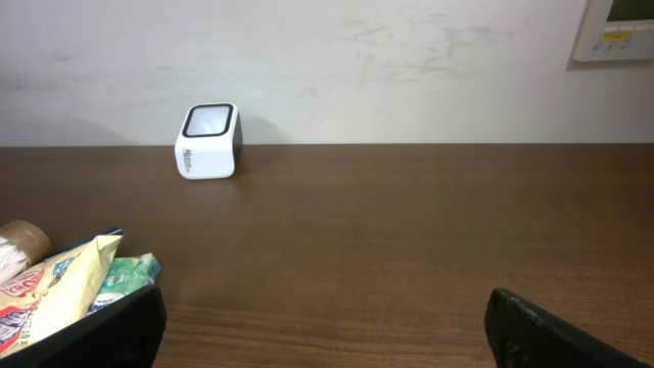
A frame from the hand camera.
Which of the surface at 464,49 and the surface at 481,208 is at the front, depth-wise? The surface at 481,208.
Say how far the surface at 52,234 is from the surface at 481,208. 55.3 cm.
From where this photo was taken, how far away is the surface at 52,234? 41.9 cm.
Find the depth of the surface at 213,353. 26.8 cm.
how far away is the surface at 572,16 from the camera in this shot 48.8 cm.
